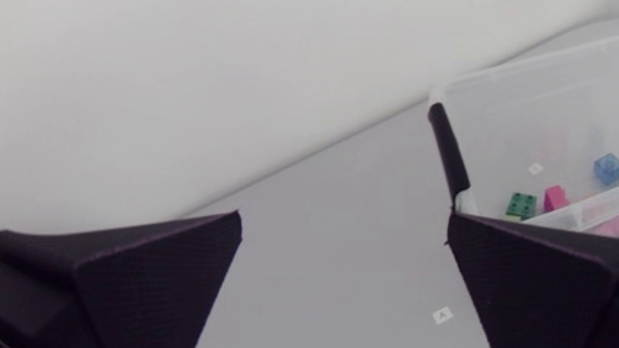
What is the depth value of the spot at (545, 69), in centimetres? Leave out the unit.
24.3
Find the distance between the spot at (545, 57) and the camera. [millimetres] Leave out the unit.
244
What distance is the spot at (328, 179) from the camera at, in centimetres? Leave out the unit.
54.5
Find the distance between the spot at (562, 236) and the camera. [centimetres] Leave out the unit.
5.3
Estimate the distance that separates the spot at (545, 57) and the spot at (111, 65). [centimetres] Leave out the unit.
59.7
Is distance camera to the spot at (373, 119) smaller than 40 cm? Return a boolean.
false
